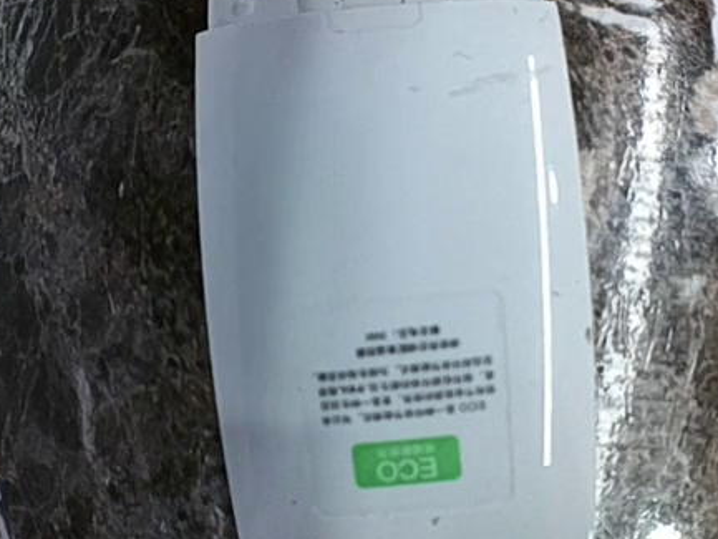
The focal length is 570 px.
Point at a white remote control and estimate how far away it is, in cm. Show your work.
Position in the image: (393, 297)
Edges: (204, 280), (588, 258)
Apparent span = √((588 − 204)² + (280 − 258)²) = 385 px
Actual span ≈ 5.3 cm
Depth = focal length × actual span ÷ apparent span = 570 × 5.3 ÷ 385 = 7.8 cm
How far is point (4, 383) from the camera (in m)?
0.094
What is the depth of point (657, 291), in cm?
9.3
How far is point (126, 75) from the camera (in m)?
0.092
